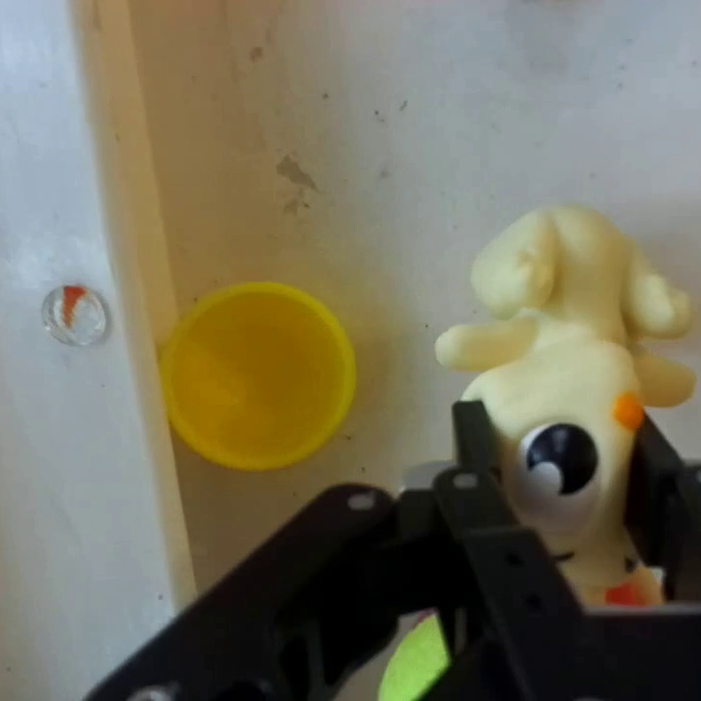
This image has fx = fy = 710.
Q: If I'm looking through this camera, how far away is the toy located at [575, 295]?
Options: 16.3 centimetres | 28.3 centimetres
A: 16.3 centimetres
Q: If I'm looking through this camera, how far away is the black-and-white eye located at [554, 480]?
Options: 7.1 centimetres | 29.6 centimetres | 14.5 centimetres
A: 14.5 centimetres
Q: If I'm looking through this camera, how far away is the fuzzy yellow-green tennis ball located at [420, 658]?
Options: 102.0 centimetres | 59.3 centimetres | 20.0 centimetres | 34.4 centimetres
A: 20.0 centimetres
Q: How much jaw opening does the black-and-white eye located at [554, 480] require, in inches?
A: 0.7 inches
